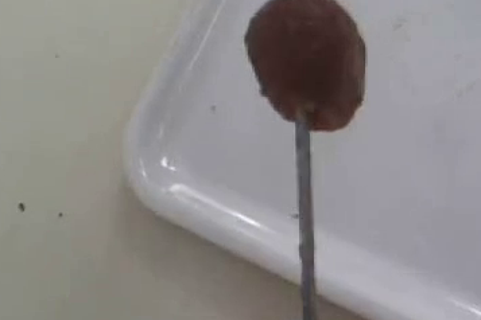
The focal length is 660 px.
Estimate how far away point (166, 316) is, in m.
0.23
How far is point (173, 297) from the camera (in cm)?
23.0
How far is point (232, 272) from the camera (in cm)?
22.5
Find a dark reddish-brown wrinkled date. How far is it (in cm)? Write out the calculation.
Location: (305, 42)
Opposite edges: (259, 81), (362, 42)
Size in pixels = √((362 − 259)² + (81 − 42)²) = 110 px
Physical size ≈ 1.8 cm
Depth = focal length × physical size / size in pixels = 660 × 1.8 / 110 = 10.8 cm
